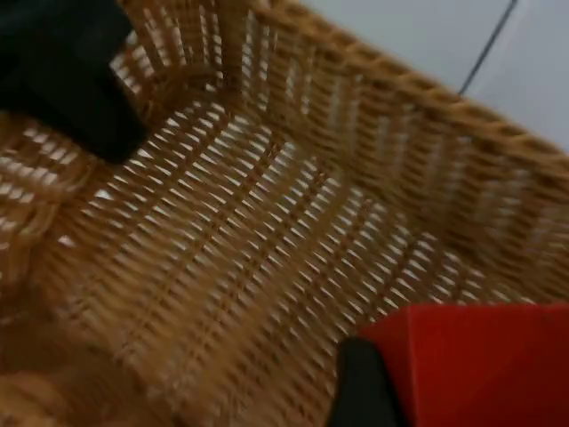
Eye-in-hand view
camera depth of the surface at (544, 48):
13.8 in
depth reading for the surface at (493, 92):
15.8 in
the surface at (473, 47) distance from the surface at (493, 92):
1.5 in
the surface at (548, 100) depth estimate:
14.8 in
the surface at (500, 89) depth:
15.6 in
the surface at (532, 91) camera range:
14.9 in
the surface at (522, 17) depth:
13.7 in
the surface at (473, 47) depth estimate:
15.3 in
